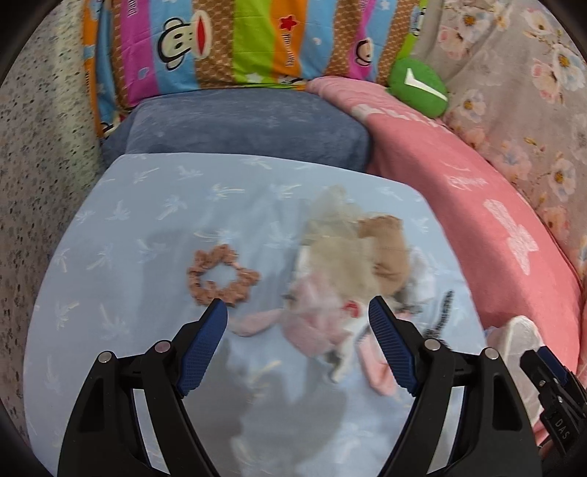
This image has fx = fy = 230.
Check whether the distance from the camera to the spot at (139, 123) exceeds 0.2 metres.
yes
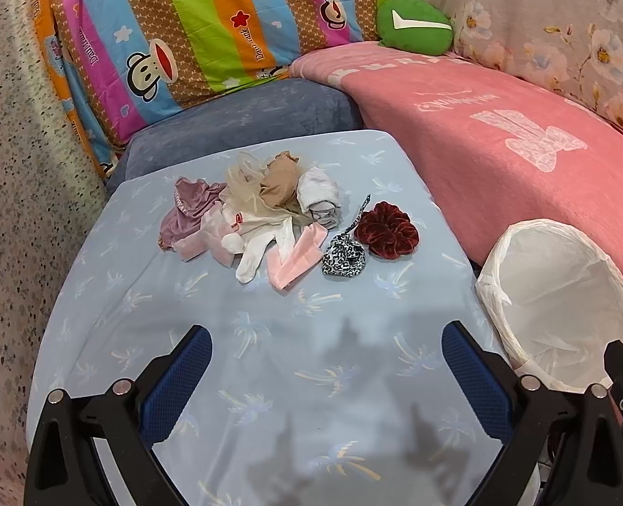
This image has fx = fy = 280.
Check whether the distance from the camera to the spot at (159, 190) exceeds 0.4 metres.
yes
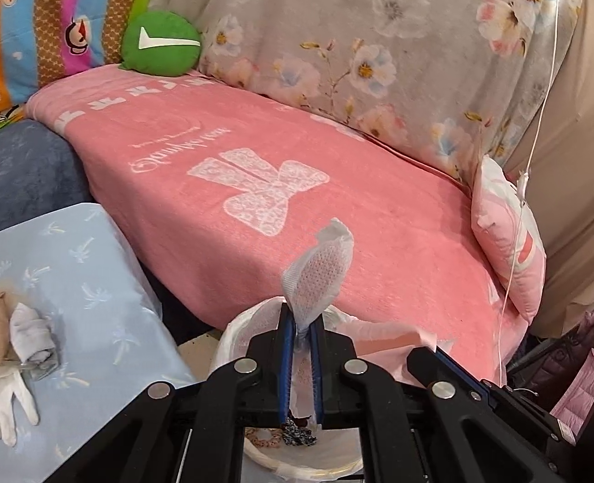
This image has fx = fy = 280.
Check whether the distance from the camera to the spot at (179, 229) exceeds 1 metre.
no
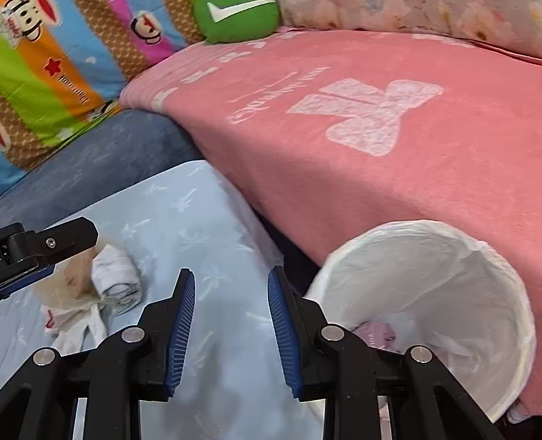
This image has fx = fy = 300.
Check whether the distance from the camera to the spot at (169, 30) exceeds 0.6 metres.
yes
